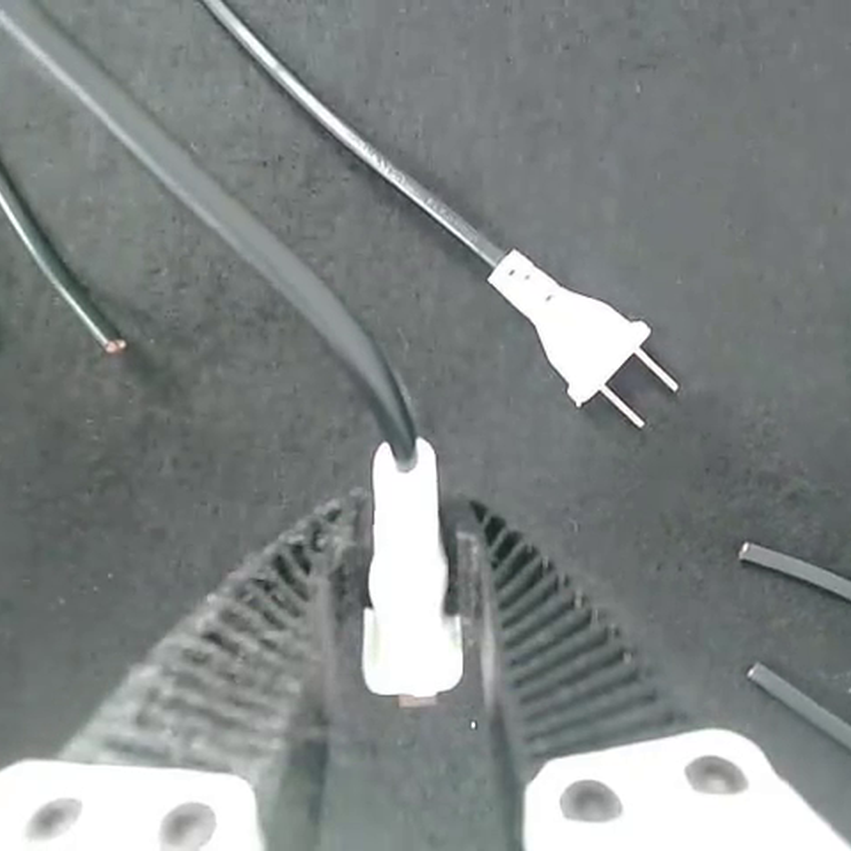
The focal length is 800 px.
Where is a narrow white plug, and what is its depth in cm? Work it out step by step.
Position in the image: (412, 642)
Endpoints: (412, 468), (412, 695)
Apparent size = 695 - 468 = 227 px
Physical size ≈ 3.3 cm
Depth = focal length × physical size / apparent size = 800 × 3.3 / 227 = 11.6 cm
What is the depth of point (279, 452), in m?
0.198
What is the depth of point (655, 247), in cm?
20.4
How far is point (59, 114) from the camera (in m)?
0.210
